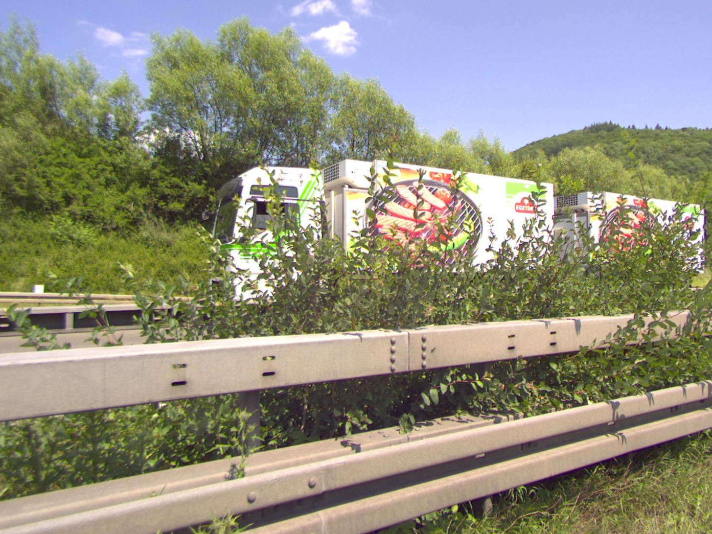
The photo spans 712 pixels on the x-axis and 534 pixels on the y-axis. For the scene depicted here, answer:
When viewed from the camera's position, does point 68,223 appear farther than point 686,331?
Yes

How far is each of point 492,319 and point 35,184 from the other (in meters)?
23.4

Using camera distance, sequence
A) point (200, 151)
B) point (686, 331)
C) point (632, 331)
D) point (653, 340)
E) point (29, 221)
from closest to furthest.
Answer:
point (632, 331), point (653, 340), point (686, 331), point (29, 221), point (200, 151)

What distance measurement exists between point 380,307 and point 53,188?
23.6 metres

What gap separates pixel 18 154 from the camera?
68.7ft

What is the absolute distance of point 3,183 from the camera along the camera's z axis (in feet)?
68.8

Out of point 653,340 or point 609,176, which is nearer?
point 653,340

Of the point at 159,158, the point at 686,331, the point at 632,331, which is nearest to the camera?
the point at 632,331

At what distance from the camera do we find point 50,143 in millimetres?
22439

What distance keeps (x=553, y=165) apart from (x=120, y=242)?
1289 inches

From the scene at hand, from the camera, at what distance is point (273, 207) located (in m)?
2.53

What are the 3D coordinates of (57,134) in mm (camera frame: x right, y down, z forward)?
(-14705, -6305, 24182)

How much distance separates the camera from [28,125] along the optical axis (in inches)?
799

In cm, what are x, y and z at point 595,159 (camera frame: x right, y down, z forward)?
(1881, -812, 3715)

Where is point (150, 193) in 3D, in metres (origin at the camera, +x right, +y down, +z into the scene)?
(-10.14, -3.49, 24.07)

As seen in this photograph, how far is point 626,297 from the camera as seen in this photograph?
3.90 meters

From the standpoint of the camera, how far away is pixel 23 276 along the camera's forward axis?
18.8 meters

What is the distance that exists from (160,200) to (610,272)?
891 inches

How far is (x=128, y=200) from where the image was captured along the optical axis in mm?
22772

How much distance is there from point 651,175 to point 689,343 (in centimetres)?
5017

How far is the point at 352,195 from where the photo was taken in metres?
11.6

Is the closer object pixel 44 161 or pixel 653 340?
pixel 653 340

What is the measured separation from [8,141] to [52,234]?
3.79m
